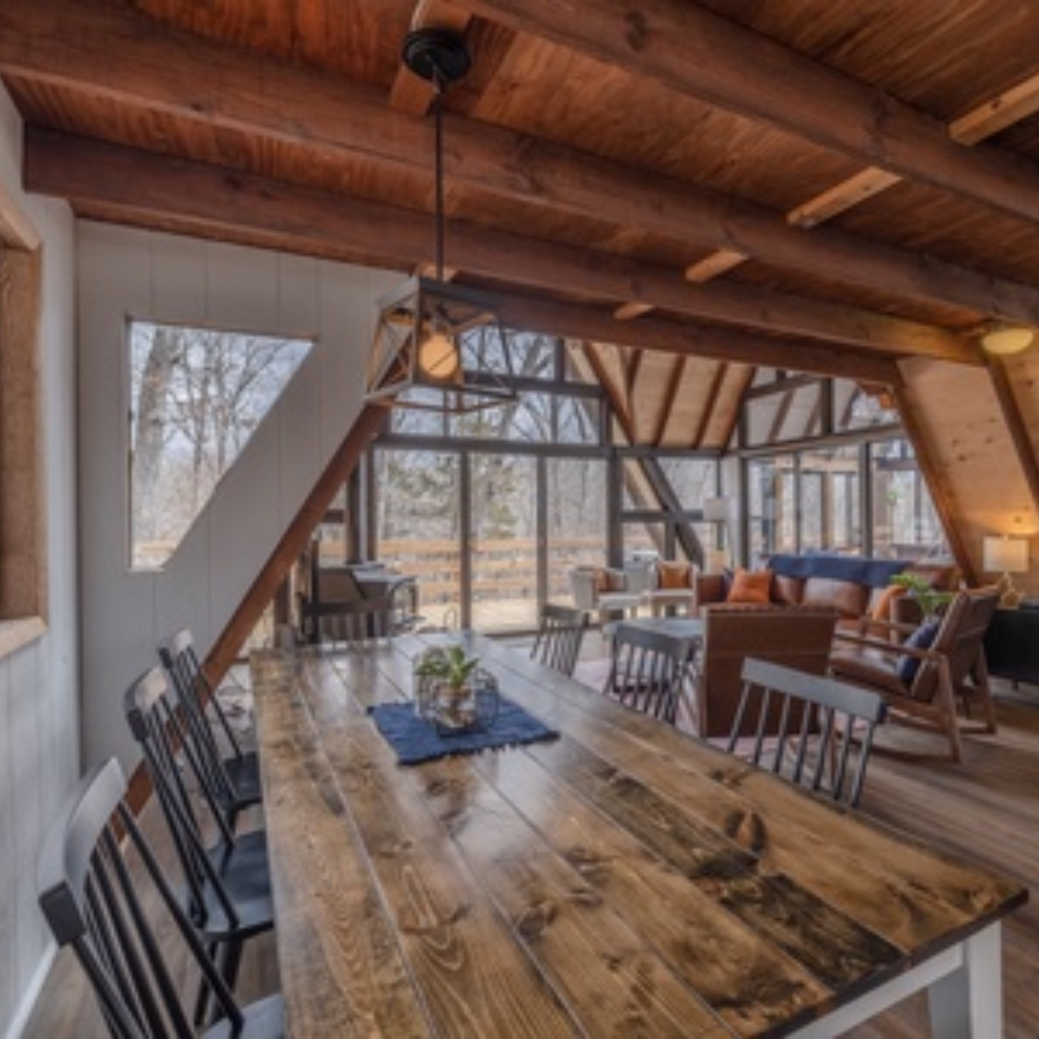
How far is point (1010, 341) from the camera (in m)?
4.203
